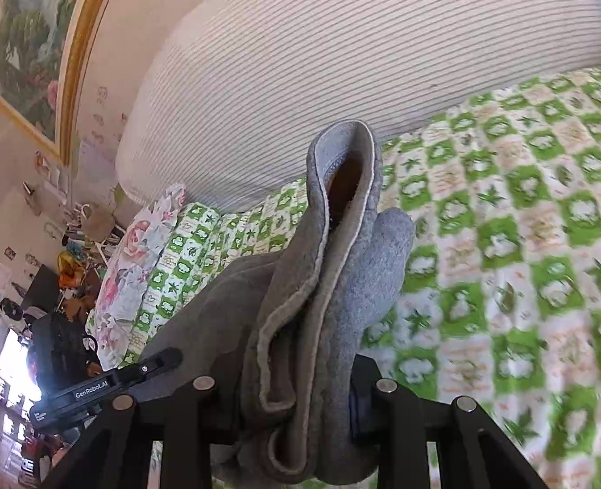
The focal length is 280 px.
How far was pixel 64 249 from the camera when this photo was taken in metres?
1.95

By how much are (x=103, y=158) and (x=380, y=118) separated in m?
1.27

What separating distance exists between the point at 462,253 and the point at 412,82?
0.939 ft

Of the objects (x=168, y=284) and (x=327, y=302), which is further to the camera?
(x=168, y=284)

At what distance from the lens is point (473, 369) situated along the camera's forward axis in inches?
5.61

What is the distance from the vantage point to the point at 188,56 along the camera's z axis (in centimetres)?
37.8

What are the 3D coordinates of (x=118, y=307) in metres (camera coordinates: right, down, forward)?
(-0.373, 0.125, 0.463)

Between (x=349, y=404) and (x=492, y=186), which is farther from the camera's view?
(x=492, y=186)

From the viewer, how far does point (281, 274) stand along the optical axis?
0.344 feet

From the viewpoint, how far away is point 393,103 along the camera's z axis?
37.3 cm

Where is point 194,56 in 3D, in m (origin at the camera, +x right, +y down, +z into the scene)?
(-0.184, -0.338, 0.376)

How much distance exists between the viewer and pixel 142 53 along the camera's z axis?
0.55m

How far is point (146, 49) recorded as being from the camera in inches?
21.33

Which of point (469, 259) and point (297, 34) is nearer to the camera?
point (469, 259)

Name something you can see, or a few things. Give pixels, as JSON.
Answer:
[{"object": "hem", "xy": [340, 180]}]

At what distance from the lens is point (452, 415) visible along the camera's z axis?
0.06 metres

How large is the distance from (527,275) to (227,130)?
1.698 ft

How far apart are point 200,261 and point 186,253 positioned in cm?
3.7
